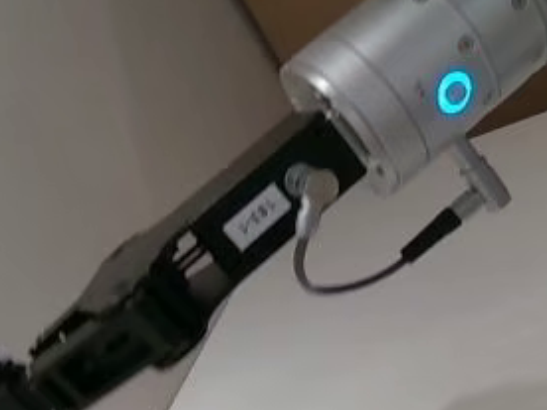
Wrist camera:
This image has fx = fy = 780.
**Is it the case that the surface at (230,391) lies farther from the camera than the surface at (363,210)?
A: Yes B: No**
B: No

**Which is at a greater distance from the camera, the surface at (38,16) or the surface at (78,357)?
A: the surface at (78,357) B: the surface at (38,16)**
B: the surface at (38,16)

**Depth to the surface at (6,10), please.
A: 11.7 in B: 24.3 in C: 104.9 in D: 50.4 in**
B: 24.3 in

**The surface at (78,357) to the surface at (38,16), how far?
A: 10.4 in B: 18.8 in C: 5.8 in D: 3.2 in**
B: 18.8 in

